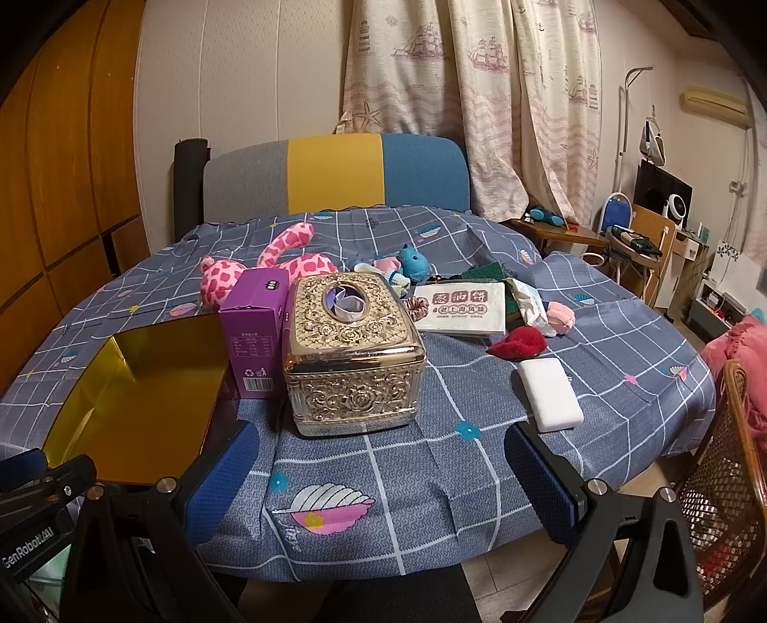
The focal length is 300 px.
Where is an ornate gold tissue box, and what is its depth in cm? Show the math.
Position in the image: (353, 355)
Edge pixels: (282, 360), (422, 342)
Apparent size = √((422 − 282)² + (360 − 342)²) = 141 px
True size ≈ 11.3 cm
Depth = focal length × true size ÷ apparent size = 300 × 11.3 ÷ 141 = 24.0 cm
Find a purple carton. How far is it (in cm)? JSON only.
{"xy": [257, 331], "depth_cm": 26.4}
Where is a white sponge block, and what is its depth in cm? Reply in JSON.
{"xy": [552, 394], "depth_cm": 28.6}
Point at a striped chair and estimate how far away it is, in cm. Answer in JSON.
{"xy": [336, 175], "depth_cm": 100.1}
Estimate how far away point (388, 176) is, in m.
1.03
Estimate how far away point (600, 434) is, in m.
0.25
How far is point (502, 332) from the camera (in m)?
0.39
